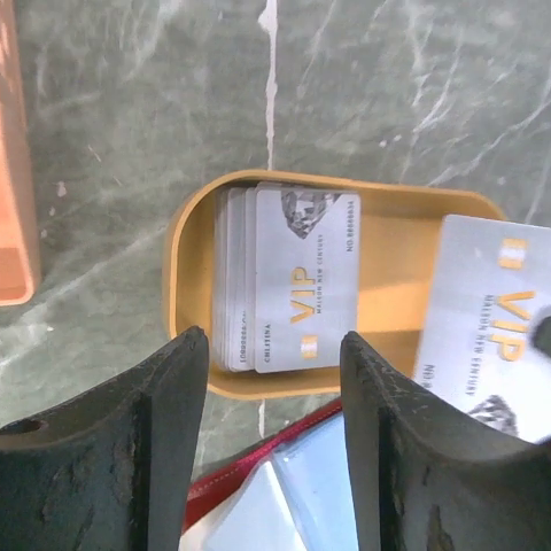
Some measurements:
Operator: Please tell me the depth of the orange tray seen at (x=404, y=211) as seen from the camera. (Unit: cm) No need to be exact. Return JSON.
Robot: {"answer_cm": 29}
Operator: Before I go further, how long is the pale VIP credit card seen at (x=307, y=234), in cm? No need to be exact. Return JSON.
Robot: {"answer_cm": 9}
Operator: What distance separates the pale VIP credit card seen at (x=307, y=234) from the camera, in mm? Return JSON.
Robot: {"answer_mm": 237}
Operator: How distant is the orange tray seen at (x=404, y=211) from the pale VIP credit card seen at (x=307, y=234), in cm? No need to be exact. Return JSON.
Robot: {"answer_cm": 8}
